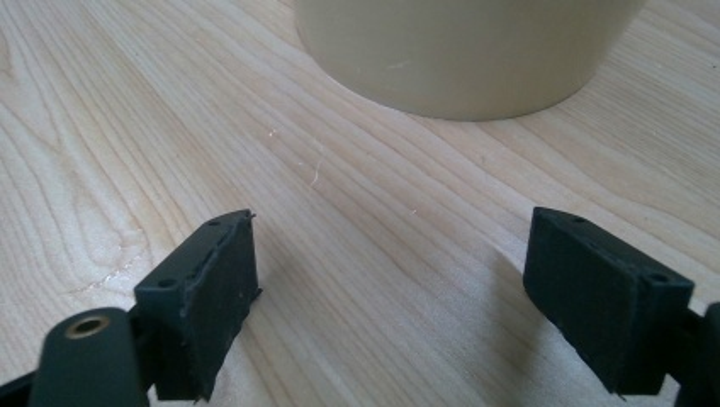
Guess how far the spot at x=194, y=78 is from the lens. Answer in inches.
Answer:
5.6 inches
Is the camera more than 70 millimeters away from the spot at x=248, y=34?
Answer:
yep
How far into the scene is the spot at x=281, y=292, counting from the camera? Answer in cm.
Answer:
10.2 centimeters
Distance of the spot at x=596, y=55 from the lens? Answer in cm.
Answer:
12.4 centimeters
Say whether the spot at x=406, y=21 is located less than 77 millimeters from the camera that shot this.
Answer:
nope
